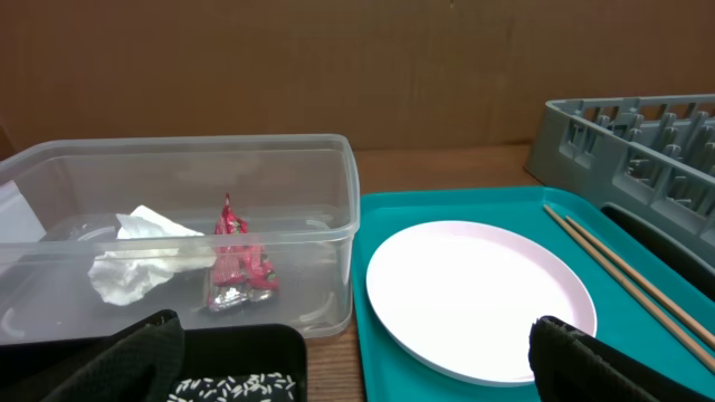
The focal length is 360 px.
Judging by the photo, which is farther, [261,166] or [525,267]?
[261,166]

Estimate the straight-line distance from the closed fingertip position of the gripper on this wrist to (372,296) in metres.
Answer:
0.209

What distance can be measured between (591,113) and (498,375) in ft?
1.530

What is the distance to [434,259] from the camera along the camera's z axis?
35.9 centimetres

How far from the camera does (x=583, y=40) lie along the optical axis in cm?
57.2

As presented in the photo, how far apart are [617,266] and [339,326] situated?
0.950 feet

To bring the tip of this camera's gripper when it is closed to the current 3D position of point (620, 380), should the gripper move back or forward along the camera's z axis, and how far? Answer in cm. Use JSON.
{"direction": "back", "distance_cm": 3.1}

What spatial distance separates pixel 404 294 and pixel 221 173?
9.12 inches

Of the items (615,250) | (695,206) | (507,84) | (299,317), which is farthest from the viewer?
(507,84)

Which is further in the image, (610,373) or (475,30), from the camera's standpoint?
(475,30)

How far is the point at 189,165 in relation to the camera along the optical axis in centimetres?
38.5

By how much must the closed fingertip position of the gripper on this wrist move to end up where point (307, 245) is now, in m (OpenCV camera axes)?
(-0.032, -0.006, 0.141)

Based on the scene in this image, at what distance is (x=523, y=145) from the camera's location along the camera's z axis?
648 millimetres

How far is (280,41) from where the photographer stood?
52.4 centimetres

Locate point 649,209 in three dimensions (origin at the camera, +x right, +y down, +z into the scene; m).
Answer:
(0.300, 0.008, 0.370)

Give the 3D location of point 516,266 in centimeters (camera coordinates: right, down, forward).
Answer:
(15.3, 6.2, 35.0)

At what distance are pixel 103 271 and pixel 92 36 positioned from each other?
1.271 feet

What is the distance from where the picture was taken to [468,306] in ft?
1.017

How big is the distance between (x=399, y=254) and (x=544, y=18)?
0.453 m

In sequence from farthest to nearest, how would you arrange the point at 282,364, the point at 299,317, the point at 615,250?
the point at 615,250
the point at 299,317
the point at 282,364

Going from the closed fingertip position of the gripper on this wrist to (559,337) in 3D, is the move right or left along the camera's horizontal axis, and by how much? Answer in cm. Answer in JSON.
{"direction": "right", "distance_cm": 4.7}

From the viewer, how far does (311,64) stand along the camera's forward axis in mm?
544

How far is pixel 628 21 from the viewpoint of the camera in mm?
565

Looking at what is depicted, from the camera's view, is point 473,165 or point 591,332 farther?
point 473,165

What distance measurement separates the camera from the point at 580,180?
1.502 feet

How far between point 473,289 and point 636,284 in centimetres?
16.2

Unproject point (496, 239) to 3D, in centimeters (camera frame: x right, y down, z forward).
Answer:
(14.3, 3.9, 37.4)
